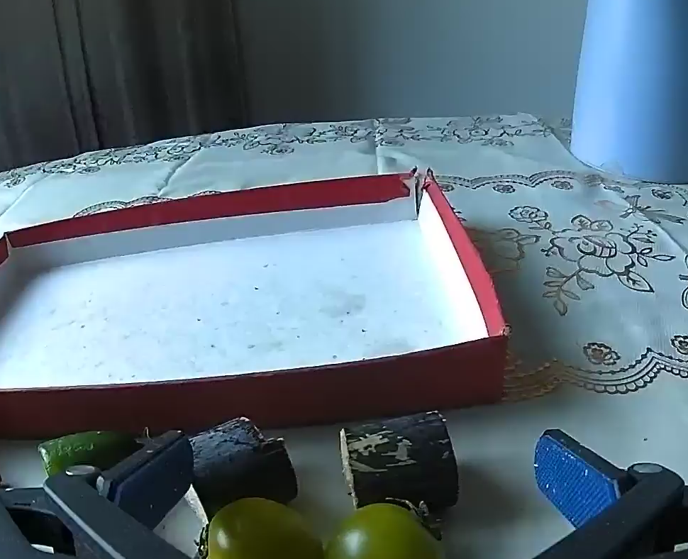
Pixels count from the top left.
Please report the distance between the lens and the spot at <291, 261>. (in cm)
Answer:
33.1
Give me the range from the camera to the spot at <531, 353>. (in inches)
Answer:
9.6
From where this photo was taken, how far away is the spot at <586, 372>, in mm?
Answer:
226
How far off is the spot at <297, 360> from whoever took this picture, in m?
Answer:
0.249
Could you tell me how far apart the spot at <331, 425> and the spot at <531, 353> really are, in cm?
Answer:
10.4
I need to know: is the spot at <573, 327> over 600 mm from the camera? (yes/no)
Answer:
no
